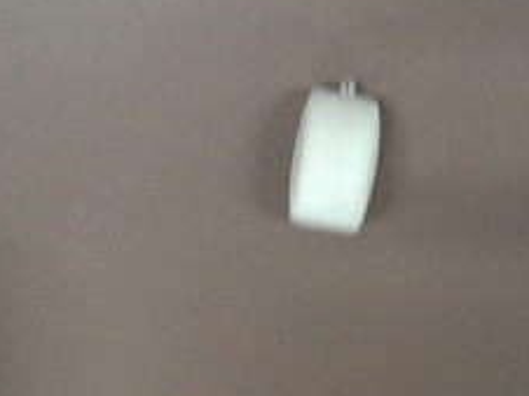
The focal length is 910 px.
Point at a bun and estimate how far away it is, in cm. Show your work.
Position in the image: (335, 158)
Edge pixels: (325, 229), (347, 81)
Apparent size = sqrt((347 - 325)^2 + (229 - 81)^2) = 150 px
Physical size ≈ 7.0 cm
Depth = focal length * physical size / apparent size = 910 * 7.0 / 150 = 42.5 cm
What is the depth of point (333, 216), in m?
0.42
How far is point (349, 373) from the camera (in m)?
0.47
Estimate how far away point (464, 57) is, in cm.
42.6
